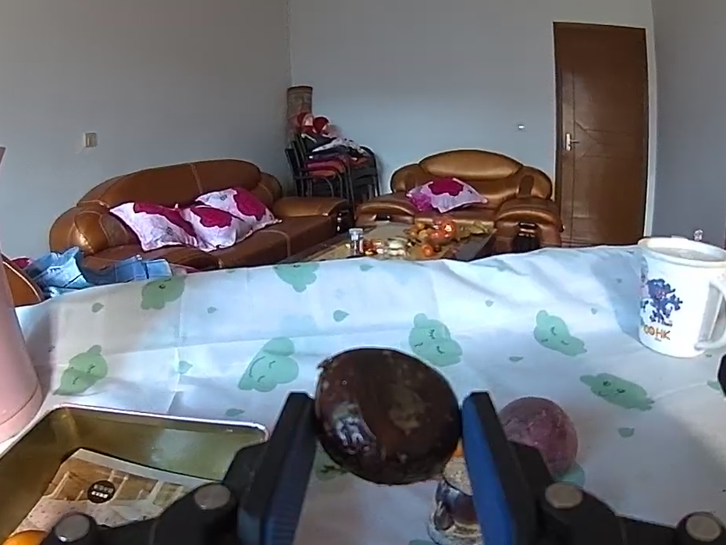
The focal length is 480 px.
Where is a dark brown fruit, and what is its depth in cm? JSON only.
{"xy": [386, 426], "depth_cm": 10.7}
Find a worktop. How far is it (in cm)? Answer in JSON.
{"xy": [674, 454], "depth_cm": 25.1}
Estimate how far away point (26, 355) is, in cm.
30.8
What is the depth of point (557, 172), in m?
4.055
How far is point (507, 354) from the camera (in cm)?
40.8
